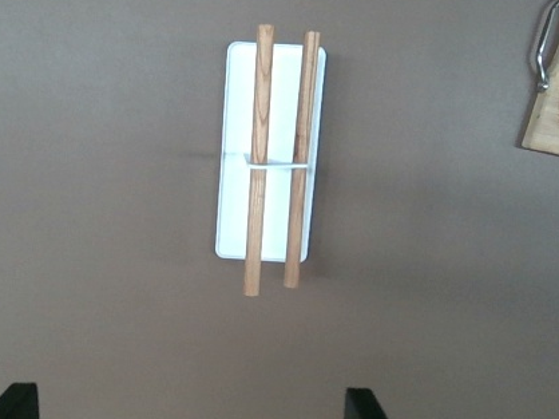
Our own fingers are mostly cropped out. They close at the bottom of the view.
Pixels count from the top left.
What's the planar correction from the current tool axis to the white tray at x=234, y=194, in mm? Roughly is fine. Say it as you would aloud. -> Right: twenty-one millimetres, then up: fifty-five millimetres
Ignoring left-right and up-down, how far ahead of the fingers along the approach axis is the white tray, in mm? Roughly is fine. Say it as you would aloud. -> Four hundred twenty-five millimetres
